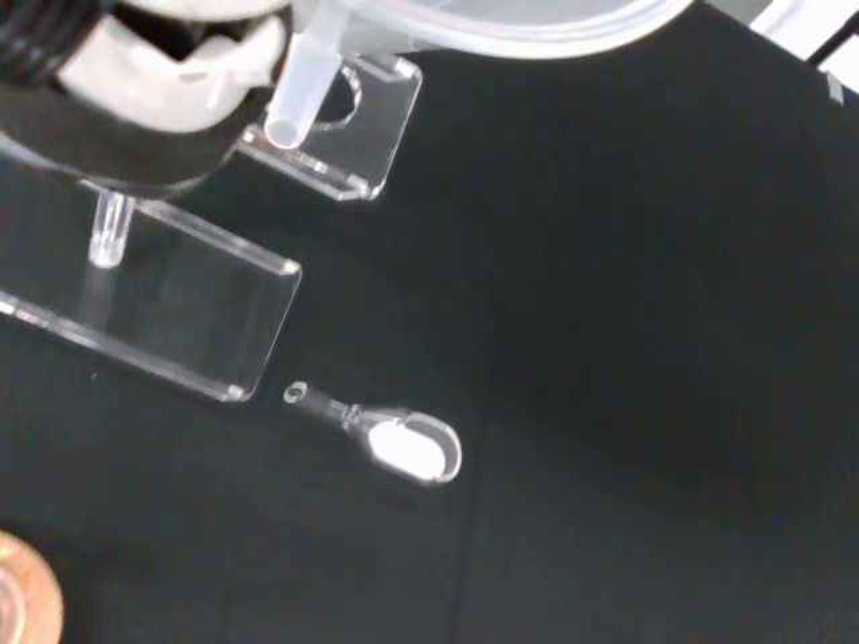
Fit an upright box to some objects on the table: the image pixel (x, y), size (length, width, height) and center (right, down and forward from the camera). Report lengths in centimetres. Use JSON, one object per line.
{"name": "clear plastic scoop", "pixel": [424, 450], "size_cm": [10.6, 3.1, 1.9], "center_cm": [-2.9, 6.1, 45.9]}

